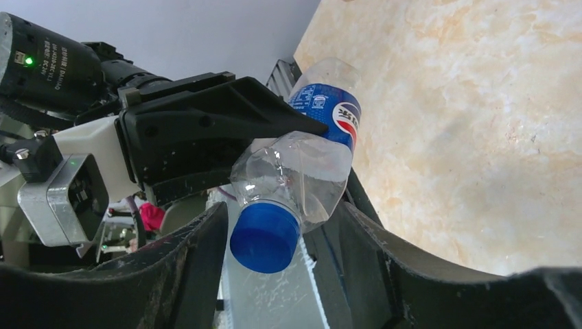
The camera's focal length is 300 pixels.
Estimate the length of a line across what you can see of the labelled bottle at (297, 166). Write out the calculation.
Real span ≈ 6.3 cm
Edge pixels: (262, 139), (339, 198)
Span in pixels = √((339 − 262)² + (198 − 139)²) = 97 px
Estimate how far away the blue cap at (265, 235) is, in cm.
13.2
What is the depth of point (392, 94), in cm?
39.6
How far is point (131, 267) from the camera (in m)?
0.069
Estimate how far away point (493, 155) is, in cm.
27.1
